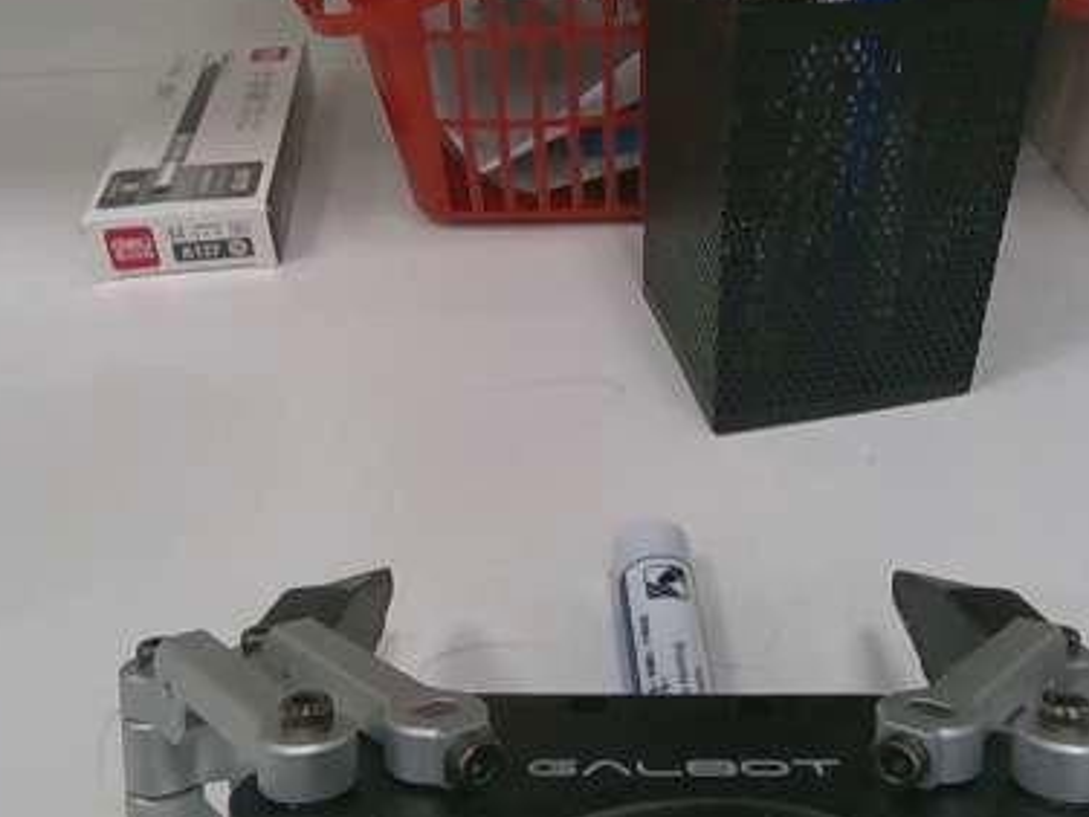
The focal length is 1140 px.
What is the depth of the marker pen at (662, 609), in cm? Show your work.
Actual span ≈ 1.6 cm
Opposite edges: (617, 616), (700, 605)
Span in pixels = √((700 - 617)² + (616 - 605)²) = 84 px
Distance = focal length × actual span / span in pixels = 1140 × 1.6 / 84 = 21.7 cm
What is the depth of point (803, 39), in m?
0.229
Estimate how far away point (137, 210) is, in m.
0.344
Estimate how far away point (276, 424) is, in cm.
29.1
